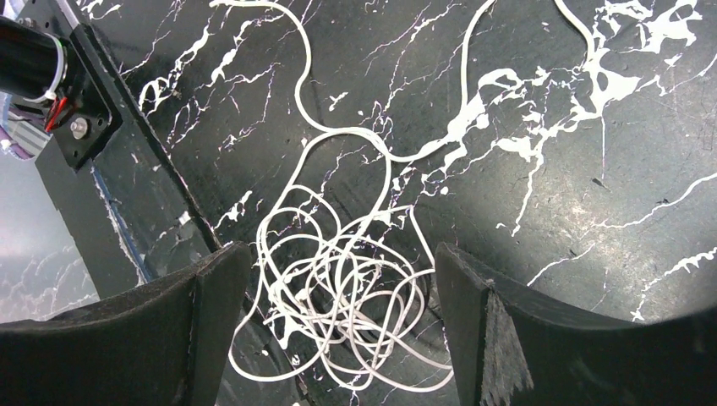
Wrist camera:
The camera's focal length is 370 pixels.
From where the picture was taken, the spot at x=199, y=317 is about 0.103 m away.
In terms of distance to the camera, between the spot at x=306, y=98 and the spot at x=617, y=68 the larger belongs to the spot at x=306, y=98.
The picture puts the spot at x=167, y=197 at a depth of 0.293 m.
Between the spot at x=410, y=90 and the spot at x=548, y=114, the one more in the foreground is the spot at x=548, y=114.
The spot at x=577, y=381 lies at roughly 0.057 m from the camera.
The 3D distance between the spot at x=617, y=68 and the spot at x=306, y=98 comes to 0.177 m.
